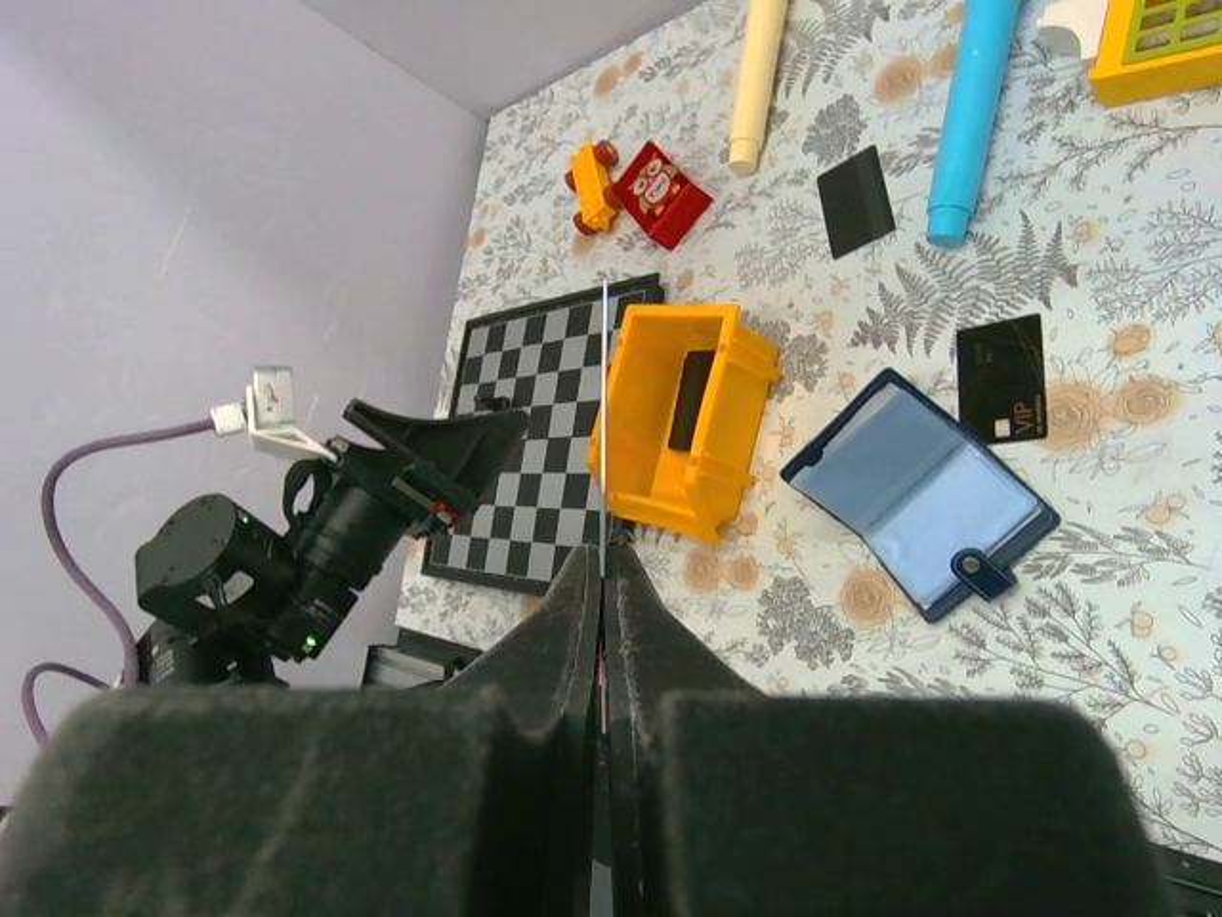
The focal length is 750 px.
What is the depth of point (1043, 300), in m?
0.485
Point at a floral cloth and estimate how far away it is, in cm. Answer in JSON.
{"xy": [1096, 237], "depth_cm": 47.0}
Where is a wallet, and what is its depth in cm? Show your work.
Location: (905, 476)
Endpoints: (838, 415), (1011, 586)
Span in pixels = sqrt((1011 - 838)^2 + (586 - 415)^2) = 243 px
Real span ≈ 14.7 cm
Distance from the camera = focal length * real span / span in pixels = 750 * 14.7 / 243 = 45.4 cm
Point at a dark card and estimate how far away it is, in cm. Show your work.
Location: (1003, 400)
Endpoints: (998, 323), (1004, 441)
Span in pixels = sqrt((1004 - 998)^2 + (441 - 323)^2) = 118 px
Real span ≈ 8.2 cm
Distance from the camera = focal length * real span / span in pixels = 750 * 8.2 / 118 = 52.1 cm
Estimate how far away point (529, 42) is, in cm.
89.8
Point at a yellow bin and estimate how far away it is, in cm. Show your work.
Location: (642, 472)
Endpoints: (655, 524), (712, 304)
Span in pixels = sqrt((712 - 655)^2 + (524 - 304)^2) = 227 px
Real span ≈ 18.4 cm
Distance from the camera = focal length * real span / span in pixels = 750 * 18.4 / 227 = 60.8 cm
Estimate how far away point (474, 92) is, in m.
1.009
